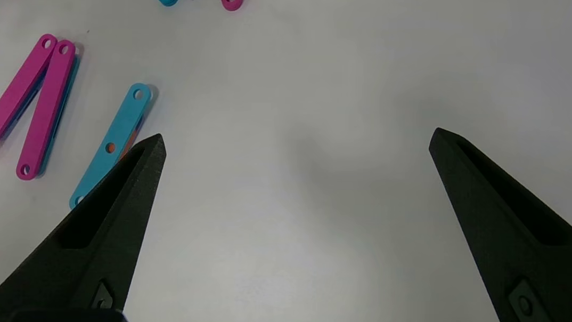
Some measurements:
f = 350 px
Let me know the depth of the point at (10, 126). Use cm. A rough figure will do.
31 cm.

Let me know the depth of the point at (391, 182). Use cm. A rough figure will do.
26 cm.

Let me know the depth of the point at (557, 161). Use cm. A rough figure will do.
24 cm.

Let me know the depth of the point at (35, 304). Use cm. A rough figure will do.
6 cm.

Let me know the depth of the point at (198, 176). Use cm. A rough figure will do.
28 cm.

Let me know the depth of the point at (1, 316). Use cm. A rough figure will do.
6 cm.

